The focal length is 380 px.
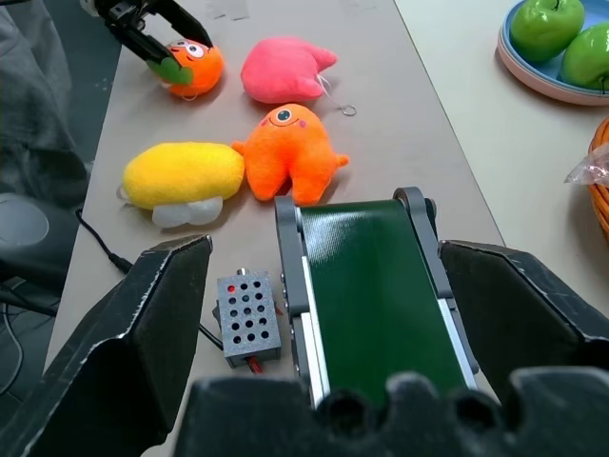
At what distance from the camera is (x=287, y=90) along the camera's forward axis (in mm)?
387

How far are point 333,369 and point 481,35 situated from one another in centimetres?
52.0

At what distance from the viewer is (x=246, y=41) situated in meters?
0.48

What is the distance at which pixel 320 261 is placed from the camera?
0.25 meters

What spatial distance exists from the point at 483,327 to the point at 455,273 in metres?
0.02

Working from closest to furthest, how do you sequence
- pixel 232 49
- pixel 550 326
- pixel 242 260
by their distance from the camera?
pixel 550 326 → pixel 242 260 → pixel 232 49

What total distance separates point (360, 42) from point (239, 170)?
29.1cm

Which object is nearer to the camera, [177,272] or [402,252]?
[177,272]

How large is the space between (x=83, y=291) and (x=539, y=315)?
31.4cm

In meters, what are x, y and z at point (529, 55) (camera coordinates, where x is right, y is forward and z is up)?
(0.282, 0.457, 0.211)

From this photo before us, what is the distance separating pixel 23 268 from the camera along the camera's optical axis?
39.4 centimetres

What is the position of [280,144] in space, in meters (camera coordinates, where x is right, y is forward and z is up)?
(-0.017, 0.332, 0.073)

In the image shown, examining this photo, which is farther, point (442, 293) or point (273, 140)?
point (273, 140)

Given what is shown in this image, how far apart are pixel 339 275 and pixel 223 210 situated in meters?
0.14

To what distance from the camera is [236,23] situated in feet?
1.66

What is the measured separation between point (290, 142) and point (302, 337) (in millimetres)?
179

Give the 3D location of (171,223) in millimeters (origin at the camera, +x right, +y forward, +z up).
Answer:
(-107, 314, 3)

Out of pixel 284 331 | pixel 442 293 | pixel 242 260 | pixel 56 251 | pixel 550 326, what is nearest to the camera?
pixel 550 326

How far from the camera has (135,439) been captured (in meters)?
0.06

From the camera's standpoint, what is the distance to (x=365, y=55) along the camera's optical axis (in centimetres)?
48.0

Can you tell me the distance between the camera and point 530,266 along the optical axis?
7.0 centimetres

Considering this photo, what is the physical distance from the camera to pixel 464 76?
18.41 inches

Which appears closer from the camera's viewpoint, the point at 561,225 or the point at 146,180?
the point at 146,180
